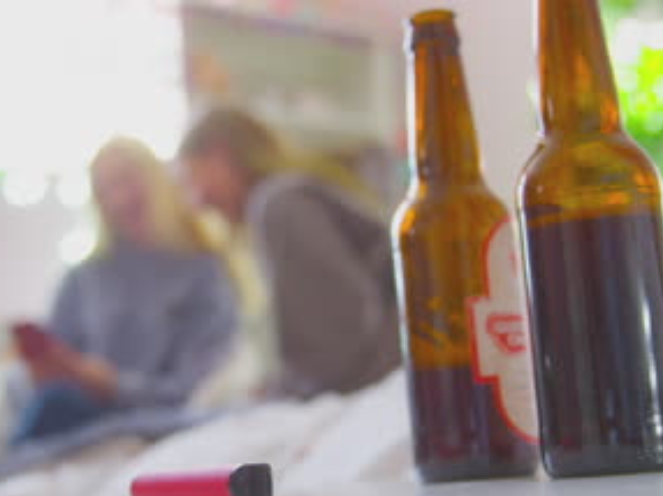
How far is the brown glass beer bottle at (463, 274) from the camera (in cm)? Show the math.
Edges: (433, 8), (478, 479)
True span ≈ 25.1 cm
Span in pixels = √((478 − 433)² + (479 − 8)²) = 473 px
Focal length ≈ 1140 px
Distance = focal length × true span ÷ span in pixels = 1140 × 25.1 ÷ 473 = 60.5 cm
